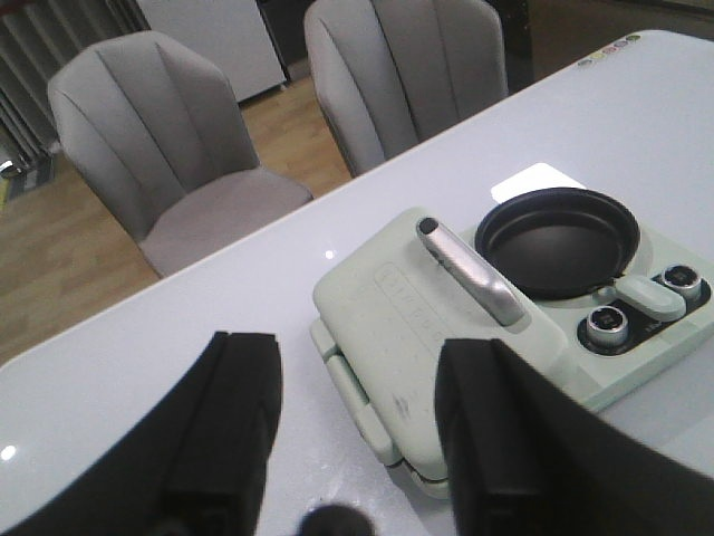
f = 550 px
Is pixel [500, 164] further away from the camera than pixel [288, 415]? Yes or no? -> Yes
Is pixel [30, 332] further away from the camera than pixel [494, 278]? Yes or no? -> Yes
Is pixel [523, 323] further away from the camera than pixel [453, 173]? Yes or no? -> No
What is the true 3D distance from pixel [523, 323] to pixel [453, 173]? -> Approx. 457 millimetres
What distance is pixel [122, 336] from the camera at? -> Approx. 799 millimetres
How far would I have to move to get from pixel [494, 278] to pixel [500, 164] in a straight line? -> Approx. 445 millimetres
